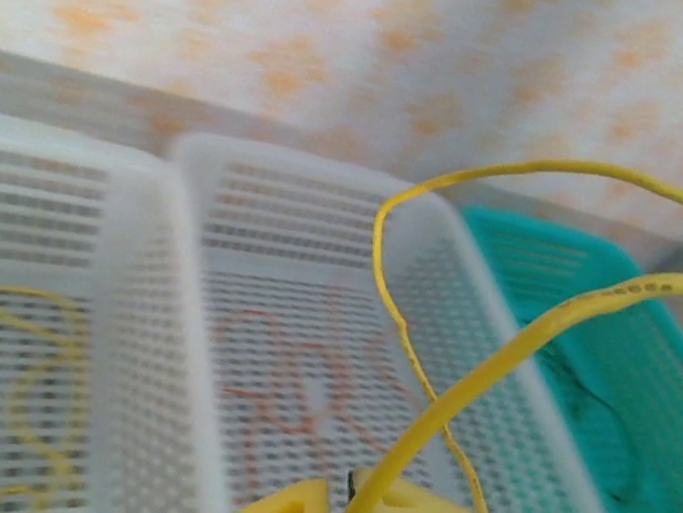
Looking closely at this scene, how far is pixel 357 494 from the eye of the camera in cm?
7.7

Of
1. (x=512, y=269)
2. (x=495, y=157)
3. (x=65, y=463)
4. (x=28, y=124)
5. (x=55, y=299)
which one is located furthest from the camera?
(x=512, y=269)

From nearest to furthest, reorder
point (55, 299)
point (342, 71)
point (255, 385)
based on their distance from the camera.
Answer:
point (55, 299) < point (255, 385) < point (342, 71)

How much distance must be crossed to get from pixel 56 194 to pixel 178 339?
0.456 ft

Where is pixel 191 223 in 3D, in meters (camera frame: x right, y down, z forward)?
(-0.092, -0.020, 0.358)

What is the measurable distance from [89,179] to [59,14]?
0.108m

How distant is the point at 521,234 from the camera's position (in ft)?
1.945

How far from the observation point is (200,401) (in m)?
0.281

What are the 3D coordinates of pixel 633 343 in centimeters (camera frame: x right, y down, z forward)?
(31.9, 9.6, 62.7)

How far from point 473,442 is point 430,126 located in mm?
275

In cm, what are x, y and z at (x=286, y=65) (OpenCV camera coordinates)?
(-4.2, -14.3, 44.6)

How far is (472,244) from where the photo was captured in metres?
0.511

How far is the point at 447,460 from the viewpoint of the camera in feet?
1.491

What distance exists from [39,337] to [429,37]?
13.98 inches

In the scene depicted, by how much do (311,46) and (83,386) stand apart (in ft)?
0.941

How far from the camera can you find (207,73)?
0.434 meters

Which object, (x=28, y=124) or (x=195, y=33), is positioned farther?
(x=195, y=33)

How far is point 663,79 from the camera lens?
55.6cm

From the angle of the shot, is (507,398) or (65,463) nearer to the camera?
(65,463)

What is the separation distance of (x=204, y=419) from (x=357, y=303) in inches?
10.94

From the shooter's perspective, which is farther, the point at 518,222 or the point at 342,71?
the point at 518,222

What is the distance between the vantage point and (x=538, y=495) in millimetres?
394

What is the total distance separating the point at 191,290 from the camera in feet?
1.060
